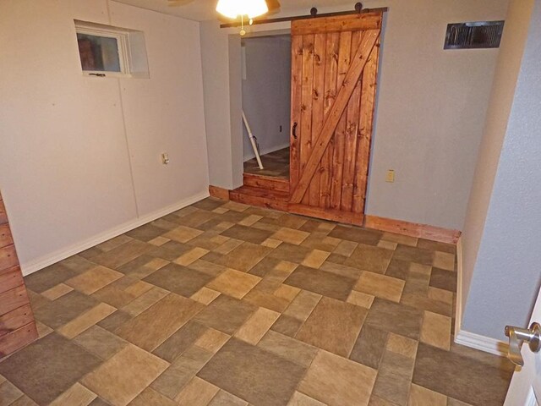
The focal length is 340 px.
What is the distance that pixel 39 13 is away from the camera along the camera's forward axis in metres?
2.53

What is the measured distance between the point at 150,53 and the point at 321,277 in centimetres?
275

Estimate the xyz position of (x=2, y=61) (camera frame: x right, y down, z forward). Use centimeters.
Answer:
(-187, -99, 238)

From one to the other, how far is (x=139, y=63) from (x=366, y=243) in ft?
9.48

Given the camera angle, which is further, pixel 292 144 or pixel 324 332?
pixel 292 144

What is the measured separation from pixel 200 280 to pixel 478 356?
189 cm

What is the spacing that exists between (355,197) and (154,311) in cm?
229

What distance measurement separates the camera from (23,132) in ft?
8.39

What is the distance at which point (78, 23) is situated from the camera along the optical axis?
9.45 ft

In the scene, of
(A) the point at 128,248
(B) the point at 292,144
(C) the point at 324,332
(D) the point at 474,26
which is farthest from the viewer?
(B) the point at 292,144

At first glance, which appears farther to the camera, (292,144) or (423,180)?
(292,144)

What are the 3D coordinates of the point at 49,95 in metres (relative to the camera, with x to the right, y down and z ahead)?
(-1.74, -0.85, 2.68)

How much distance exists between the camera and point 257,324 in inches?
86.0

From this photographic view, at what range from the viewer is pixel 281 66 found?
6020 mm

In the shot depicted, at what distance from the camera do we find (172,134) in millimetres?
3898

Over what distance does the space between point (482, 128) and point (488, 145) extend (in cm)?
69

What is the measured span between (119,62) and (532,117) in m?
3.40

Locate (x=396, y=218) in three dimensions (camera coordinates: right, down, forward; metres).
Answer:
(1.29, 0.16, 3.47)

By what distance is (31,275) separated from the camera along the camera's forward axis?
8.97ft

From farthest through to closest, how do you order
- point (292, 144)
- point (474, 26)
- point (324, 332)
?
1. point (292, 144)
2. point (474, 26)
3. point (324, 332)

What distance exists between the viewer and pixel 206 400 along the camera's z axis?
166cm

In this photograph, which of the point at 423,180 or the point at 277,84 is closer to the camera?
the point at 423,180

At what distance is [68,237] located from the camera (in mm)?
3016
